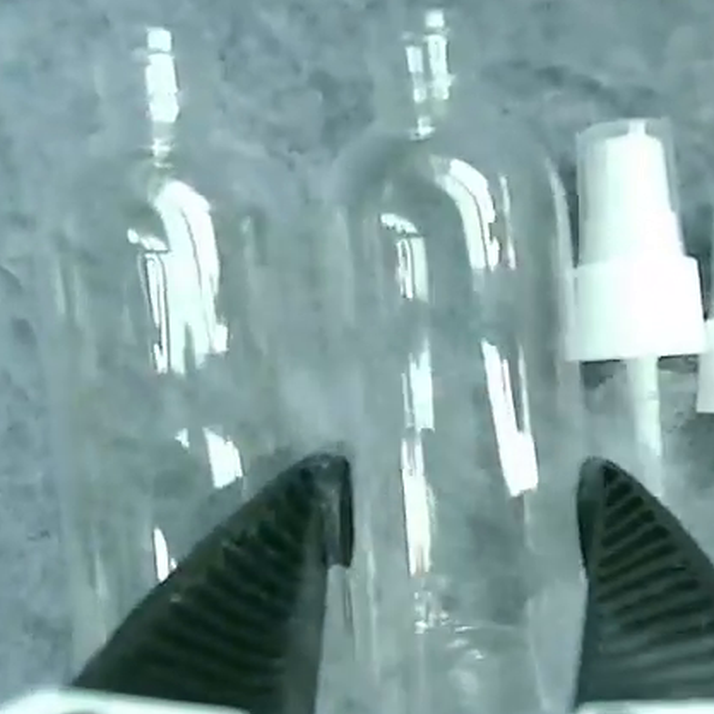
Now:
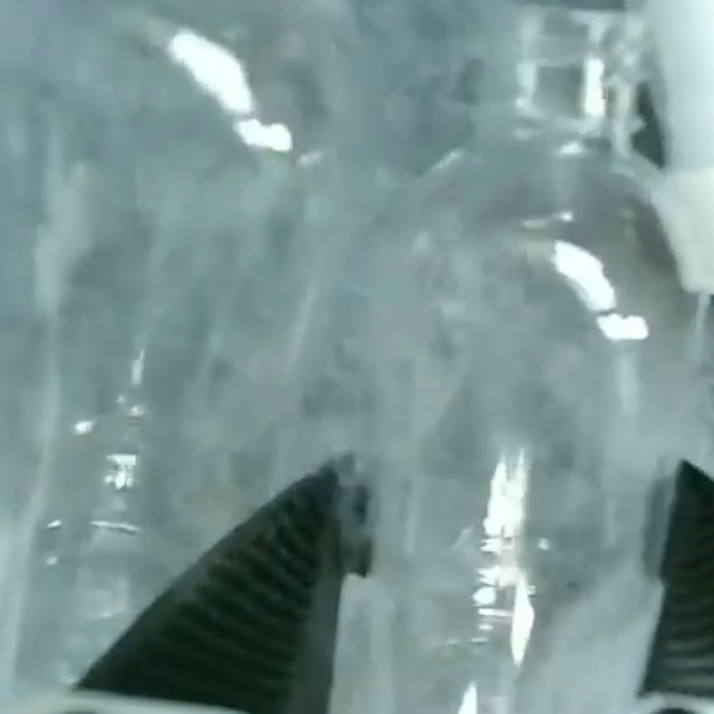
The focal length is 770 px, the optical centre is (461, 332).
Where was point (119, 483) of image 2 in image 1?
hidden
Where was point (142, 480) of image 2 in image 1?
hidden
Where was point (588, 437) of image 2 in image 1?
hidden
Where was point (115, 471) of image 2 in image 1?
hidden
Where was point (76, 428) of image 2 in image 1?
hidden
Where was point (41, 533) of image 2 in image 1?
hidden
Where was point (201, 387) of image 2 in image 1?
hidden
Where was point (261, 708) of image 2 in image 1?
on the gripper
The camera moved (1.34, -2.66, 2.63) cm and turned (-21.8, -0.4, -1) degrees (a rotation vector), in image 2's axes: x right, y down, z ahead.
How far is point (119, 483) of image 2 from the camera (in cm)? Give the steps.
Match in image 1: hidden, so can't triangulate
Estimated depth: about 13.5 cm
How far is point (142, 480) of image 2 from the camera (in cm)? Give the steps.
Match in image 1: hidden, so can't triangulate
Estimated depth: about 13.5 cm
